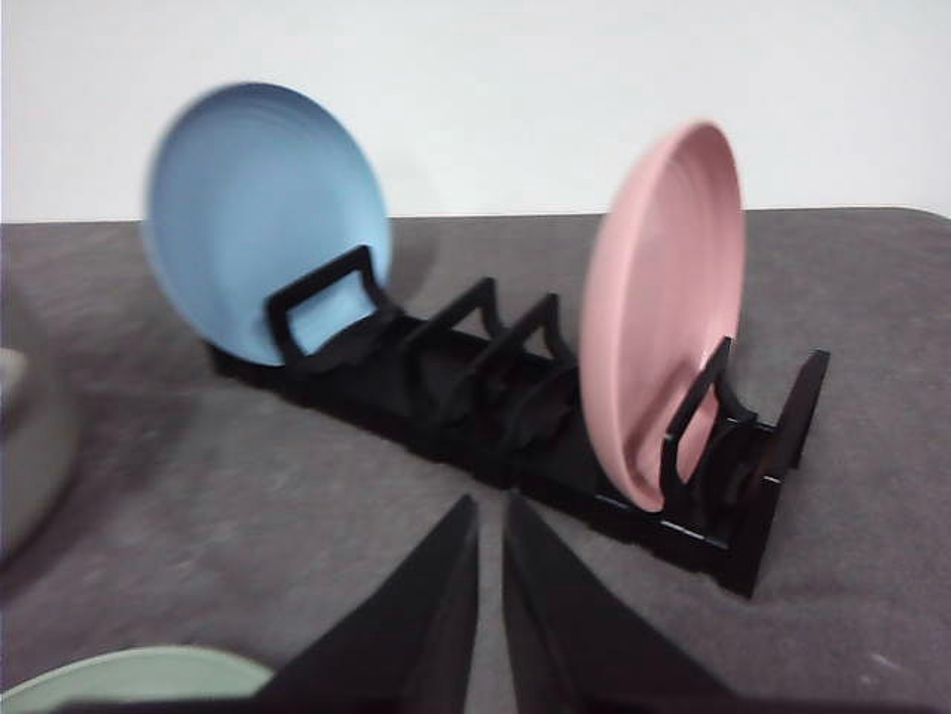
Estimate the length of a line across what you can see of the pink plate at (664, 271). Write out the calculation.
Actual span ≈ 18.3 cm
Edge pixels: (633, 502), (686, 126)
Apparent span = √((686 - 633)² + (502 - 126)²) = 380 px
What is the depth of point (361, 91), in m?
0.69
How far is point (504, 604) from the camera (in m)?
0.10
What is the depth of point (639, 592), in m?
0.34
